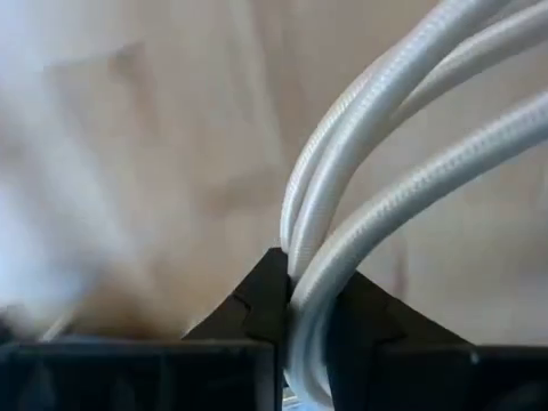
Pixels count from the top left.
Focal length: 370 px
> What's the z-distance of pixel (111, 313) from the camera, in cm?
approx. 21.5 centimeters
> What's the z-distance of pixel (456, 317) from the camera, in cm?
approx. 17.0 centimeters
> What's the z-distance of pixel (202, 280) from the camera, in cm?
approx. 18.5 centimeters
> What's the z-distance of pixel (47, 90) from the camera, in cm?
approx. 14.2 centimeters
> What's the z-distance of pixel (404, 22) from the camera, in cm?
approx. 11.0 centimeters
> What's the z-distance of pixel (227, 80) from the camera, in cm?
approx. 12.8 centimeters
